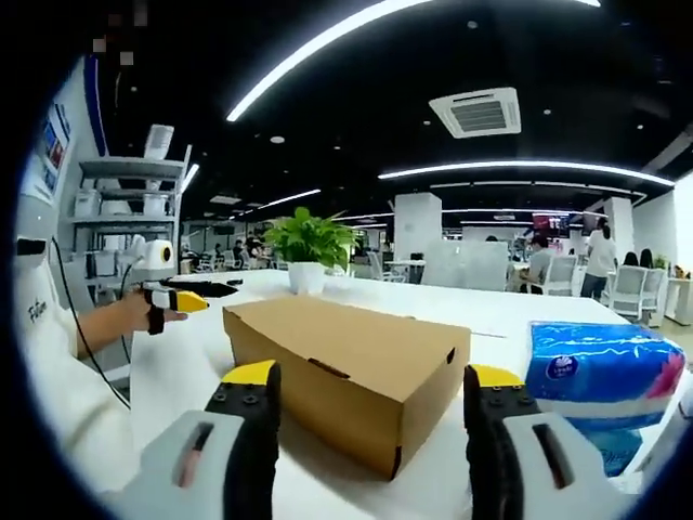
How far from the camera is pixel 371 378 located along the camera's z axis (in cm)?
13.6

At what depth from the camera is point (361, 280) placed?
4.389 ft

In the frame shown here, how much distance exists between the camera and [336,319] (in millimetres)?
266

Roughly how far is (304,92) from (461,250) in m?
2.402

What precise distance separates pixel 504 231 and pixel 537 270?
3.420 m

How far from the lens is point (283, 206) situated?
5.552 metres

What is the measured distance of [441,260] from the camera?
1.194 meters

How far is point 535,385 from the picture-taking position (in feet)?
0.277

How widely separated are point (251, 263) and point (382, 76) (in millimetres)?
4850

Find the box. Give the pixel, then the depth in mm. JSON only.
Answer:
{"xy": [352, 363], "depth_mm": 157}

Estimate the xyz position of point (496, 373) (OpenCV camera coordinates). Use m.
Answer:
(0.057, 0.047, 0.078)

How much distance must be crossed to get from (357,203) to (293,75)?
3.921 metres

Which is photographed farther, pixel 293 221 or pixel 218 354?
pixel 293 221

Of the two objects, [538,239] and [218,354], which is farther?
[538,239]

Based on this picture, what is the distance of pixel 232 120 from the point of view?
207.0 cm

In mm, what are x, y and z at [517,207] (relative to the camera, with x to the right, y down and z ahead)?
(3990, -1481, 4901)

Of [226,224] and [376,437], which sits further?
[226,224]

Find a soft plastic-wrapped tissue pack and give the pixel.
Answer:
(601, 380)

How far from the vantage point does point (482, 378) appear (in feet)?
0.251
